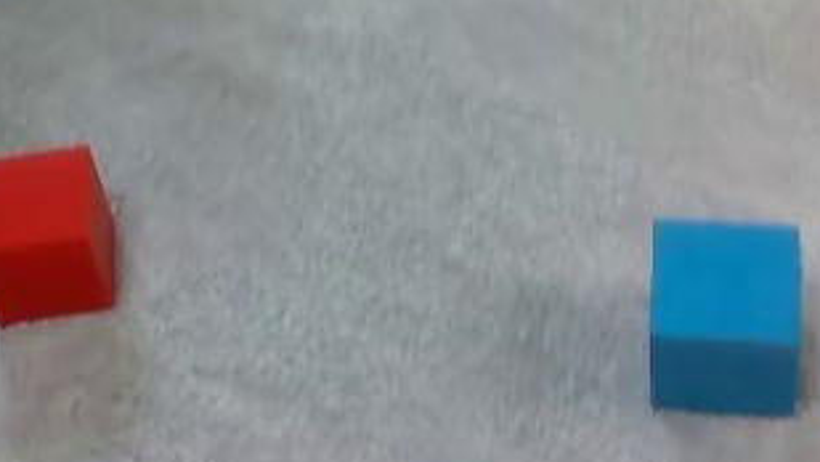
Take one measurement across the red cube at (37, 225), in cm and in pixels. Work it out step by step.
True span ≈ 5.2 cm
Edges: (28, 156), (50, 316)
Span in the image = sqrt((50 - 28)^2 + (316 - 156)^2) = 162 px
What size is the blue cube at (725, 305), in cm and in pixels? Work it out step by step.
True span ≈ 5.3 cm
Edges: (725, 224), (725, 412)
Span in the image = 412 - 224 = 188 px
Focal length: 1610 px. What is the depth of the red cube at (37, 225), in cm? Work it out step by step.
Depth = focal length * true span / span in the image = 1610 * 5.2 / 162 = 51.7 cm
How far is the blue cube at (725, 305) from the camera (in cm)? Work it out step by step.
Depth = focal length * true span / span in the image = 1610 * 5.3 / 188 = 45.4 cm
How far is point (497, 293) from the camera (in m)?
0.50
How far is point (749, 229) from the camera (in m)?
0.46
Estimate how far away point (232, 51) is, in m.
0.59
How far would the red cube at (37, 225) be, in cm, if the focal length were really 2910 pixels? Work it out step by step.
Depth = focal length * true span / span in the image = 2910 * 5.2 / 162 = 93.4 cm
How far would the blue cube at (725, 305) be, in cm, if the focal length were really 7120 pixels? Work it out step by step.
Depth = focal length * true span / span in the image = 7120 * 5.3 / 188 = 200.7 cm
